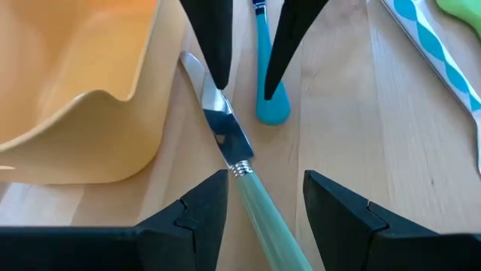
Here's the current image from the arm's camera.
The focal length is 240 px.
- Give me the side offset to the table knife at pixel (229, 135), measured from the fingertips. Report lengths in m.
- 0.019 metres to the left
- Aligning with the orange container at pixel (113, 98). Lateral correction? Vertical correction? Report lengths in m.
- 0.066 metres to the left / 0.035 metres up
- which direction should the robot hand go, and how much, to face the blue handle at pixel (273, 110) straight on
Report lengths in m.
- 0.010 metres to the right / 0.018 metres up
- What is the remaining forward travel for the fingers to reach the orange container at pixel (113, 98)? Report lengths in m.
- Approx. 0.008 metres
